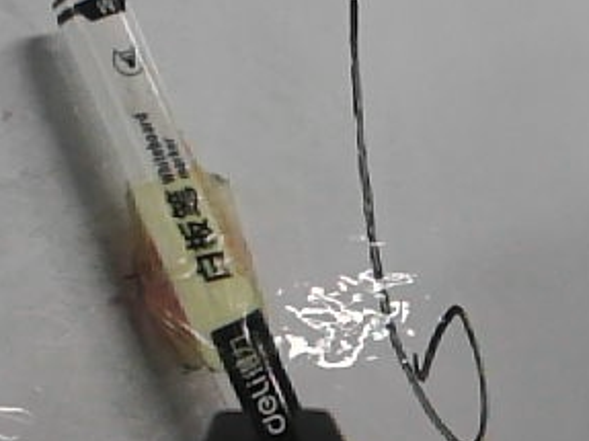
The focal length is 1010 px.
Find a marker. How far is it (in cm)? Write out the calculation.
Location: (189, 228)
Opposite edges: (143, 222), (215, 192)
Span in the image = sqrt((215 - 143)**2 + (222 - 192)**2) = 78 px
Real span ~ 1.6 cm
Depth = focal length * real span / span in the image = 1010 * 1.6 / 78 = 20.7 cm
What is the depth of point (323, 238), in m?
0.245
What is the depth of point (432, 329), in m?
0.261
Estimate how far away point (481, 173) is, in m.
0.283
